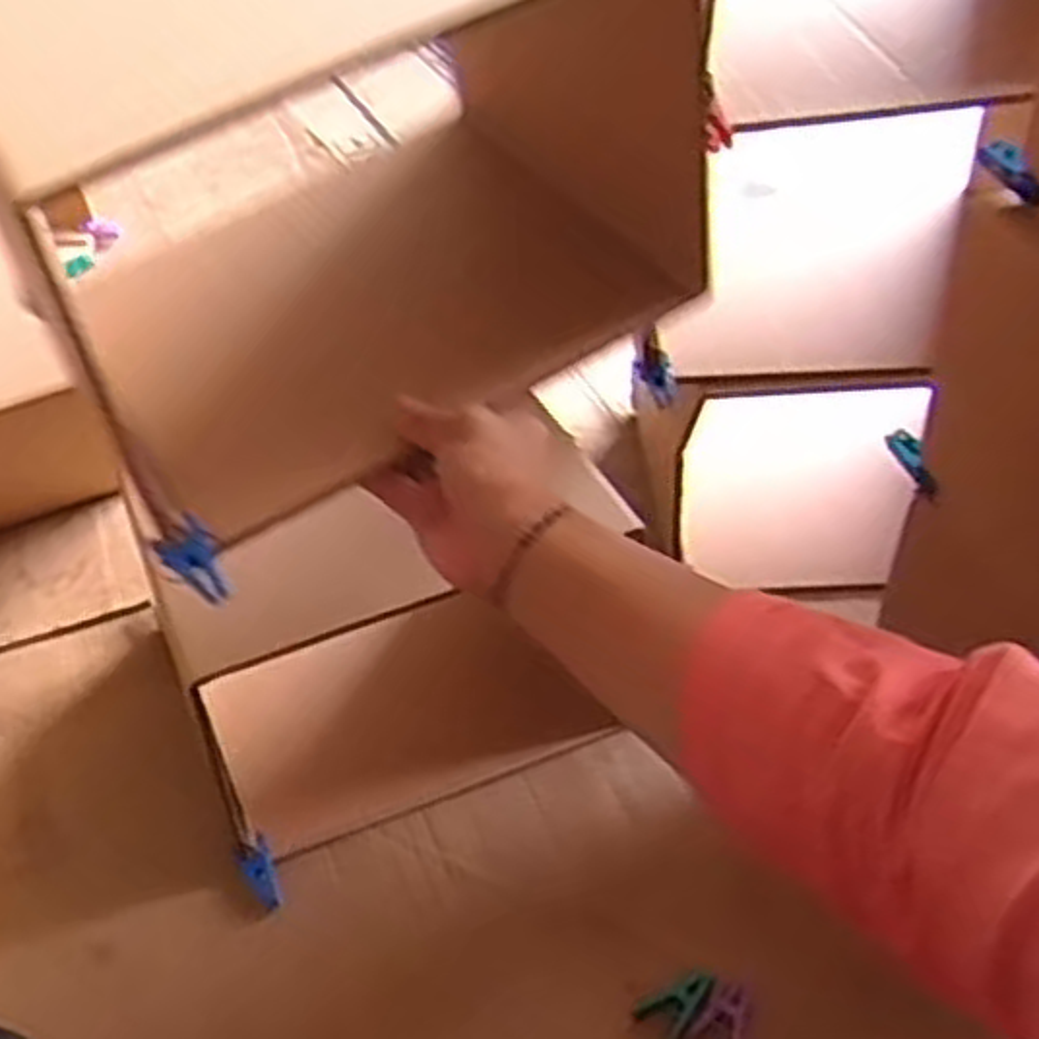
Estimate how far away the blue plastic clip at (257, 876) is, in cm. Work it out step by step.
Edge pixels: (250, 841), (272, 910)
Physical size ~ 4.6 cm
Size in pixels = sqrt((272 - 250)**2 + (910 - 841)**2) = 72 px
Focal length ~ 1220 px
Distance from the camera = focal length * physical size / size in pixels = 1220 * 4.6 / 72 = 77.9 cm
